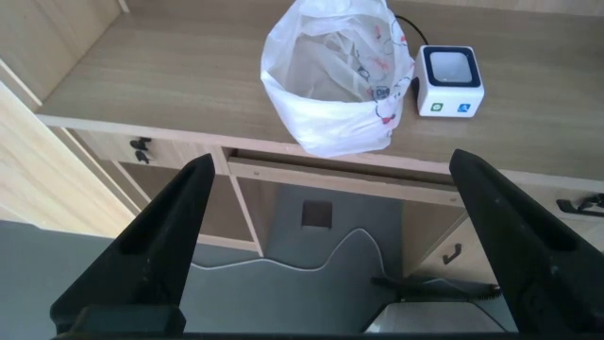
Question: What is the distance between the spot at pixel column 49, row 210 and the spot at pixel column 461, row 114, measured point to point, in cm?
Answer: 112.6

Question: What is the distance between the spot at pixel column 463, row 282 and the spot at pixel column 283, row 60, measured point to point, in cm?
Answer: 97.2

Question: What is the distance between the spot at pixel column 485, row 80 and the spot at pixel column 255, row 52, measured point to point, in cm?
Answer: 44.6

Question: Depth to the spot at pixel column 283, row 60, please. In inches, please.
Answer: 19.3

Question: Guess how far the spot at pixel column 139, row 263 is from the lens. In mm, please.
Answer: 80

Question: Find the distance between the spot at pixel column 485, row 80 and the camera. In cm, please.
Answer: 58.7

